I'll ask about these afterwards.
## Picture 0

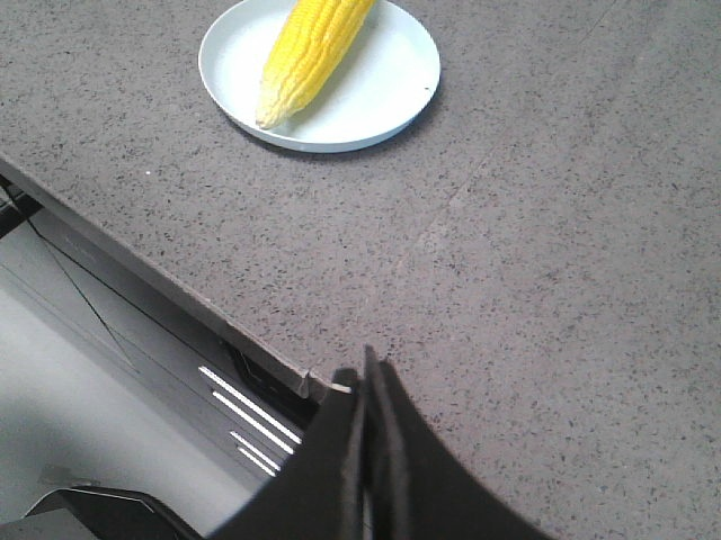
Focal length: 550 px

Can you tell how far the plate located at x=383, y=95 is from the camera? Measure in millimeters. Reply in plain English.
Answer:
I'd say 434 mm.
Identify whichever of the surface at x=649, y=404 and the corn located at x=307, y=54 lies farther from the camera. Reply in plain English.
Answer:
That would be the corn located at x=307, y=54.
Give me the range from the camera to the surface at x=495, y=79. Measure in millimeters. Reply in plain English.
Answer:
It's about 459 mm away.
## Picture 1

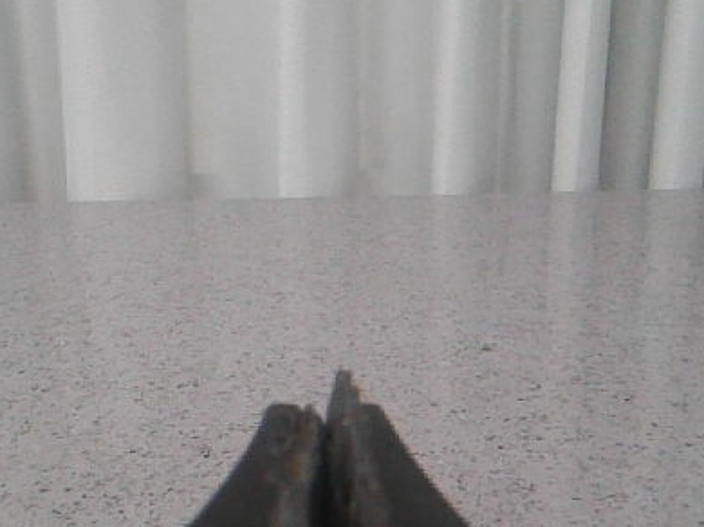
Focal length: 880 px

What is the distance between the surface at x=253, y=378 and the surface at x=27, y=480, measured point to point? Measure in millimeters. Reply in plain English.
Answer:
I get 112 mm.
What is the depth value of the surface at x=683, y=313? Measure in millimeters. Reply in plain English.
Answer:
The depth is 478 mm.
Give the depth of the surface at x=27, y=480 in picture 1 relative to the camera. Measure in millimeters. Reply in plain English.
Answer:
319 mm, roughly.
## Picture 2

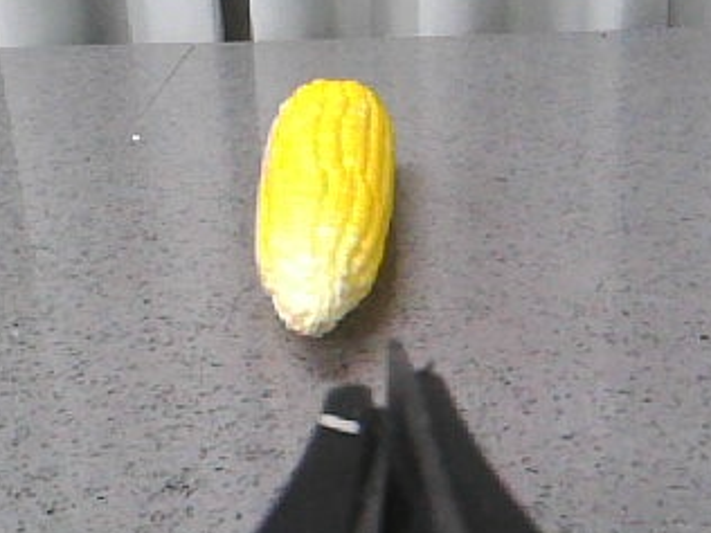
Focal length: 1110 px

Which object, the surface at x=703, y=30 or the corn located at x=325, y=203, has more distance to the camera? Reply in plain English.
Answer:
The more distant is the surface at x=703, y=30.
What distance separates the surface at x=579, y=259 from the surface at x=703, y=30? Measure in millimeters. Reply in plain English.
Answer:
I'd say 376 mm.
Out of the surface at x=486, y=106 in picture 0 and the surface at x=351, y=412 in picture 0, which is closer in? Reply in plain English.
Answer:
That's the surface at x=351, y=412 in picture 0.
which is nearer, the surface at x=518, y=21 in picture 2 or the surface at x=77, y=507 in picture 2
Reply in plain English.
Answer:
the surface at x=77, y=507 in picture 2
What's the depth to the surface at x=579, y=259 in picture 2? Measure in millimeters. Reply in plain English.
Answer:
Around 404 mm.
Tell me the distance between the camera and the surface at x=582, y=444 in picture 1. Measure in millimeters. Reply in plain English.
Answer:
Maybe 343 mm.
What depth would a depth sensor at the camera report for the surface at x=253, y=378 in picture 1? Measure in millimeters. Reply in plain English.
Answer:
Somewhere near 400 mm.
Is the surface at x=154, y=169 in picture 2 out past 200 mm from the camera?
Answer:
yes
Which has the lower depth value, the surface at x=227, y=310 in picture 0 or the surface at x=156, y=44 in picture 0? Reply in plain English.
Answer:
That's the surface at x=227, y=310 in picture 0.
